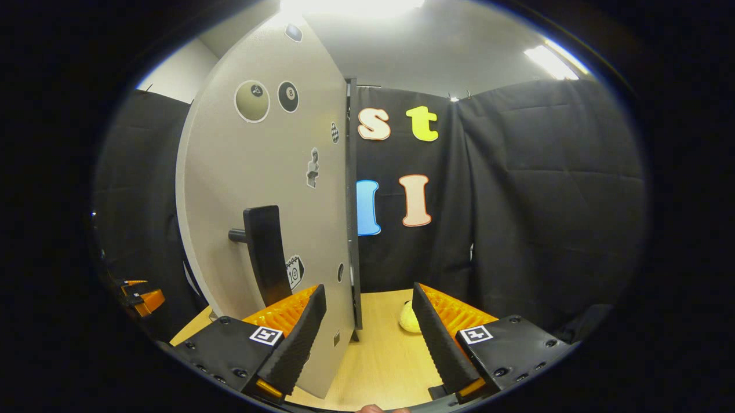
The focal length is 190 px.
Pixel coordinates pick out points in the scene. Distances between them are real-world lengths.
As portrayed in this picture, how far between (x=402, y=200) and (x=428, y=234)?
253 millimetres

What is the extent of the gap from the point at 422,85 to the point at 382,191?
93.5 cm

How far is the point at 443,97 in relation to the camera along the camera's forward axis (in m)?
0.984

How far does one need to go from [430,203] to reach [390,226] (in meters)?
0.261

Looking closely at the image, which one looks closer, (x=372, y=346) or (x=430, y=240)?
(x=372, y=346)

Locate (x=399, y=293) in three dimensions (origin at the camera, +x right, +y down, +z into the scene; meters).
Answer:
(0.145, 0.452, 0.755)

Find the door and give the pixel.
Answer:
(268, 189)

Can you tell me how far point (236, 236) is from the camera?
4.97 inches

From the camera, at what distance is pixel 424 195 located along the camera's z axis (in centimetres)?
94.6

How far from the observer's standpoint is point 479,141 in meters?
0.828

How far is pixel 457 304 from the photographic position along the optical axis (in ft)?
0.324

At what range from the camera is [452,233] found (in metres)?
0.927

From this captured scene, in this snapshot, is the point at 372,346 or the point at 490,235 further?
the point at 490,235

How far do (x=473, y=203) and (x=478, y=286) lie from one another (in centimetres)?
50.9

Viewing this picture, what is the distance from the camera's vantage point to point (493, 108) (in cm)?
70.2

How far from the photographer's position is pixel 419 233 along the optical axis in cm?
93.9

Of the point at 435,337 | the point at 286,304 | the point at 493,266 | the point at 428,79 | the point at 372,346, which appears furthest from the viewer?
the point at 428,79

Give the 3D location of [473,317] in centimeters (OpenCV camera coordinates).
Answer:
(6.5, 7.6, 7.9)
